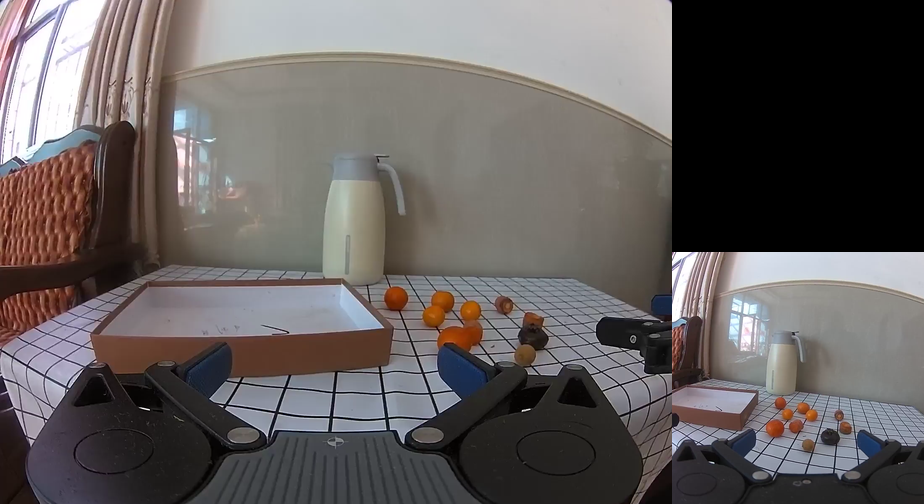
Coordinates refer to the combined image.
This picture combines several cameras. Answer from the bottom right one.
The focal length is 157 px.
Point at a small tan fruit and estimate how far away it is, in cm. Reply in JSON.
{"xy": [807, 445], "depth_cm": 30.3}
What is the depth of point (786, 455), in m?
0.289
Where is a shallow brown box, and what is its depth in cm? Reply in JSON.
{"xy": [706, 417], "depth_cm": 34.0}
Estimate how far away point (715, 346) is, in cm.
85.1
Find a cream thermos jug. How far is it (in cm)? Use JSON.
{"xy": [782, 364], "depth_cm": 63.5}
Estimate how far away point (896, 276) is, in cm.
54.9
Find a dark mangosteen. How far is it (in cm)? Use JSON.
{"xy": [830, 436], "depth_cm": 33.8}
